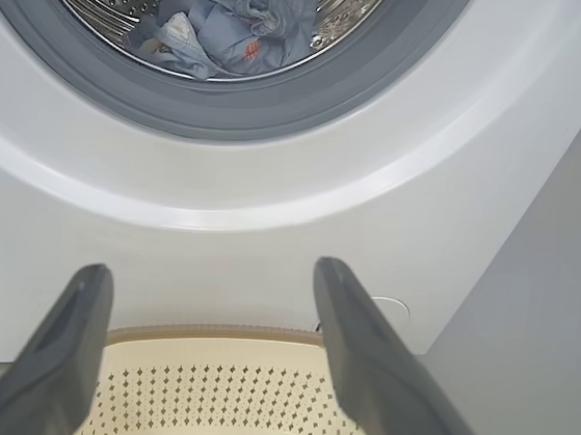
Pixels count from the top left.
In this photo, of pixel [349, 397] and pixel [9, 35], the one closer to the camera is pixel [349, 397].
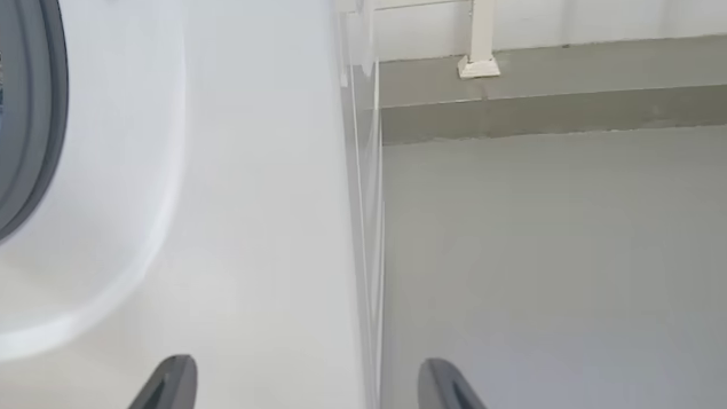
In this photo, of pixel [331, 305] and pixel [316, 54], the one closer to the camera is pixel [316, 54].
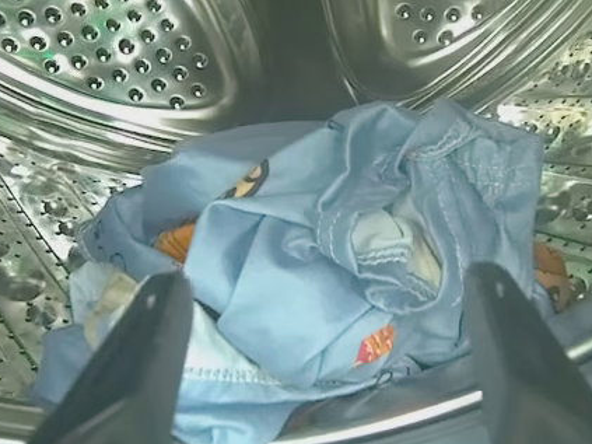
In this photo, of pixel [521, 119] and pixel [172, 250], the one closer to the camera is pixel [172, 250].
